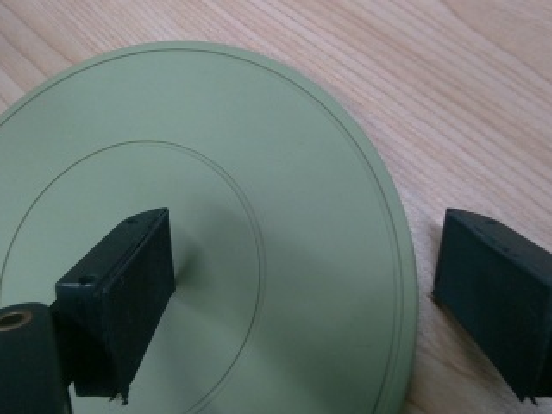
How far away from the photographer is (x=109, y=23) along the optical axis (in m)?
0.15

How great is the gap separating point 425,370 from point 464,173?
0.188 feet

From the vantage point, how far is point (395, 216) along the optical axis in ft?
0.34

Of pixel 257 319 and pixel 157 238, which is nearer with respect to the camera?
pixel 157 238

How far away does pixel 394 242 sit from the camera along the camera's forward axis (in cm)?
10.1

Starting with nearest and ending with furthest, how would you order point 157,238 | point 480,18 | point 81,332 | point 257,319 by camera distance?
1. point 81,332
2. point 157,238
3. point 257,319
4. point 480,18

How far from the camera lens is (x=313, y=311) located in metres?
0.10

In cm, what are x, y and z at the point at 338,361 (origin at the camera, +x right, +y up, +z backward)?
(1.6, -4.0, -9.6)

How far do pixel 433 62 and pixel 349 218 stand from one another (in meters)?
0.06

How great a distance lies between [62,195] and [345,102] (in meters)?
0.10

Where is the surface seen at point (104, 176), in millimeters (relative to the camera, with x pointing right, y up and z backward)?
(-55, 10, -121)

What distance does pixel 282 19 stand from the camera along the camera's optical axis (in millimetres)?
138

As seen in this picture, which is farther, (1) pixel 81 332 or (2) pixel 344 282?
(2) pixel 344 282

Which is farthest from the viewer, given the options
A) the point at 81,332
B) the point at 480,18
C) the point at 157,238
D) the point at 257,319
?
the point at 480,18

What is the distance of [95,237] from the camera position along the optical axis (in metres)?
0.10

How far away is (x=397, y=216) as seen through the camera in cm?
10.3

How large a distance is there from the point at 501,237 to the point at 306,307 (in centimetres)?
5.0

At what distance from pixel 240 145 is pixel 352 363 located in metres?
0.07

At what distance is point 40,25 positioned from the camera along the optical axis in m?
0.16

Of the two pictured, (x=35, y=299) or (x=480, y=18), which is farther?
(x=480, y=18)

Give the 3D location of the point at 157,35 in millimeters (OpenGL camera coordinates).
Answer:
(-47, 68, -148)

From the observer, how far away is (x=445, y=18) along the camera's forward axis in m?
0.12
